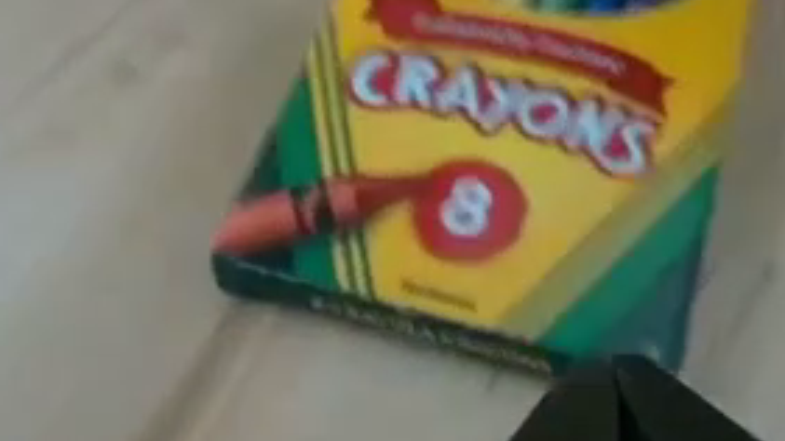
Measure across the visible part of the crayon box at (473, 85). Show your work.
Actual span ≈ 6.2 cm
Endpoints: (311, 47), (719, 143)
Span in the image = √((719 − 311)² + (143 − 47)²) = 419 px
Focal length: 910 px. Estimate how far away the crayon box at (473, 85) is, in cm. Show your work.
Depth = focal length × actual span / span in the image = 910 × 6.2 / 419 = 13.5 cm
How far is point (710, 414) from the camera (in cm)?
8.9
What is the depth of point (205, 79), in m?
0.159
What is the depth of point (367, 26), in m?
0.138
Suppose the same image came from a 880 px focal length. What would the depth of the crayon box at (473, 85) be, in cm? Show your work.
Depth = focal length × actual span / span in the image = 880 × 6.2 / 419 = 13.0 cm
